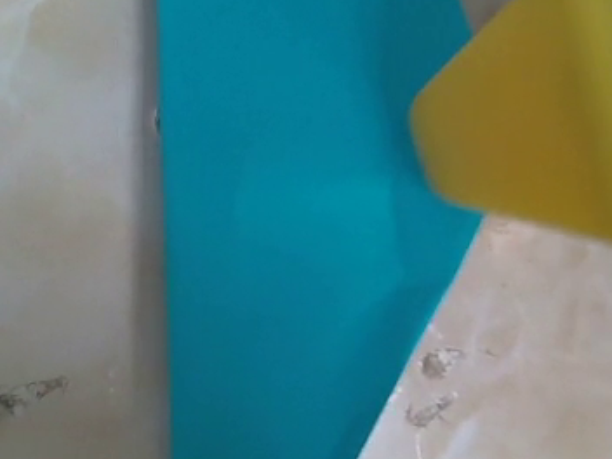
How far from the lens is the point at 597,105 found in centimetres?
7.0

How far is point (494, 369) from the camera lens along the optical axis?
0.488 feet

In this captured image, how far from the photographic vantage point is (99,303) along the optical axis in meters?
0.11

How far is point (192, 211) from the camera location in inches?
4.75

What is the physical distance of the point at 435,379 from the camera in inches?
5.58

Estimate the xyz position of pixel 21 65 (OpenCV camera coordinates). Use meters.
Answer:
(-0.045, -0.026, 0.112)

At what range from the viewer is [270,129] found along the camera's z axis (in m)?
0.13

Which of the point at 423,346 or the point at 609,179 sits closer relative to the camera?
the point at 609,179

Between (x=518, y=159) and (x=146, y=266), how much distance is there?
65 mm

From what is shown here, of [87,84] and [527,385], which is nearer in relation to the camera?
[87,84]

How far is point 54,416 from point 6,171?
0.04m

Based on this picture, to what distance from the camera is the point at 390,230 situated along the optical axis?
0.450ft

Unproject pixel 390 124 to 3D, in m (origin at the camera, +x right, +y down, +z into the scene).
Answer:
(0.017, -0.021, 0.139)

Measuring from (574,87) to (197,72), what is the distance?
7.0 centimetres

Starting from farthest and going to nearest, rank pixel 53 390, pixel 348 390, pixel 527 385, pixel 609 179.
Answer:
pixel 527 385
pixel 348 390
pixel 53 390
pixel 609 179

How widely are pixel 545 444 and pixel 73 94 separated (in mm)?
124

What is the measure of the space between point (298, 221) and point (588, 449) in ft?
0.31

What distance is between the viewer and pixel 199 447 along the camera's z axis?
0.386ft

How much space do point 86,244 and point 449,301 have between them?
75 millimetres

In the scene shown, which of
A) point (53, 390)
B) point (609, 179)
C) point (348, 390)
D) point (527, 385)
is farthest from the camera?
point (527, 385)

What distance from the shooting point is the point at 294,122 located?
0.13 meters

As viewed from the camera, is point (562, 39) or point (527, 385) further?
point (527, 385)

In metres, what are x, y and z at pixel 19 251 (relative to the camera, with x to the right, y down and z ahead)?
(-0.045, 0.004, 0.109)
